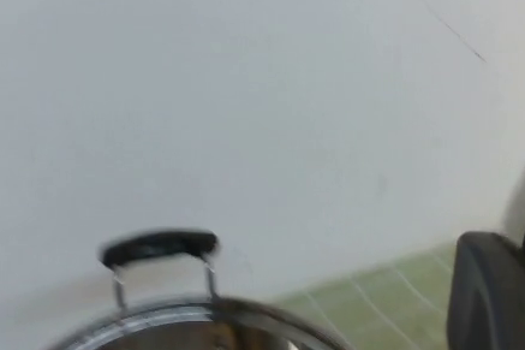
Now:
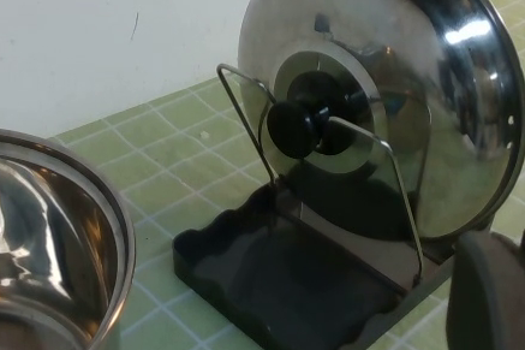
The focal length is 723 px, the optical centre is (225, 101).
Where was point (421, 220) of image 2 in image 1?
out of view
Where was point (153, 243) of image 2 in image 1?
out of view
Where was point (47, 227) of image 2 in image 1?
out of view
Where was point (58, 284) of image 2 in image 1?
out of view
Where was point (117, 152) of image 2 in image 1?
[363, 317]
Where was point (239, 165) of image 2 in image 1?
hidden
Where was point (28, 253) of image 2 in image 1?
out of view
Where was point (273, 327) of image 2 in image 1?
out of view
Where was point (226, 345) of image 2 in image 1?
out of view
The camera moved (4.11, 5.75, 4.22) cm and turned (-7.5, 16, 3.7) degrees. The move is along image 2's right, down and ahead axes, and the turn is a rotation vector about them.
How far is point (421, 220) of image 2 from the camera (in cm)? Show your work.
Match in image 1: out of view, so can't triangulate
Depth: about 44.8 cm
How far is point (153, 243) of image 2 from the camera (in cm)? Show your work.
Match in image 1: out of view, so can't triangulate
Depth: about 53.3 cm
